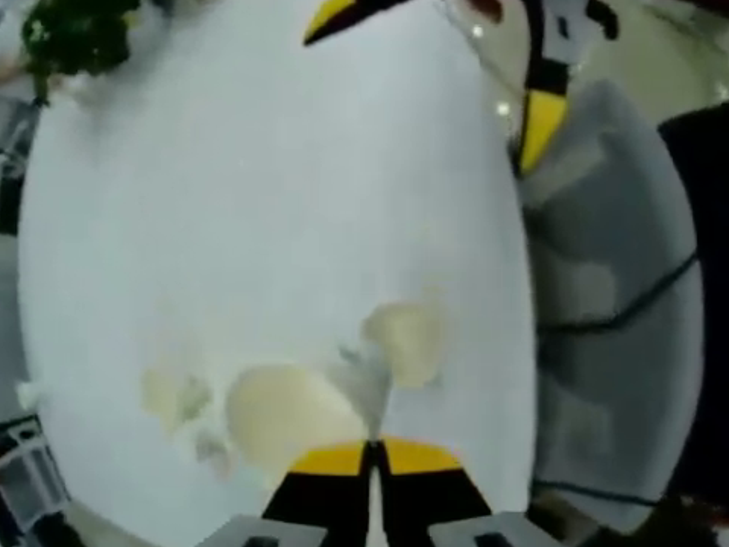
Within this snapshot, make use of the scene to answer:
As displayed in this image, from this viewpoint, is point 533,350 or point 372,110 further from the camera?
point 372,110

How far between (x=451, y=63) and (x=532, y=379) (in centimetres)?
40.4

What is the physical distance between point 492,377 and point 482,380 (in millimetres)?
13

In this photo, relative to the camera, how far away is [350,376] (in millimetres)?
134

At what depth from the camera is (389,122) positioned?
35.7 centimetres

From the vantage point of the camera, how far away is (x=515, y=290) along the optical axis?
32.9 cm

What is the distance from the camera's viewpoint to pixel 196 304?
39.3 centimetres

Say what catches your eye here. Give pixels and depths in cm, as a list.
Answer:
- standing cup (406, 342): 25.2 cm
- white paper cup (286, 412): 11.4 cm
- grey chair (606, 233): 26.6 cm

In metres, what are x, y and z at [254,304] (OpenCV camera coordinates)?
(-0.135, 0.037, 0.378)

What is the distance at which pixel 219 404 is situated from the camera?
1.255 ft

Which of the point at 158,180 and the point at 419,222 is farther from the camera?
the point at 158,180

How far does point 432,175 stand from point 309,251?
0.539 feet

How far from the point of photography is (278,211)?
37.6cm

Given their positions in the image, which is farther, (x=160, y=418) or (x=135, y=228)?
(x=135, y=228)

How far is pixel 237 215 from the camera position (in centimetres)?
38.6

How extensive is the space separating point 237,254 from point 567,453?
47.9 centimetres

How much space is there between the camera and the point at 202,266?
1.290ft

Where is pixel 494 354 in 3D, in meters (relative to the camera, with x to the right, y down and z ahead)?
(0.145, 0.088, 0.331)
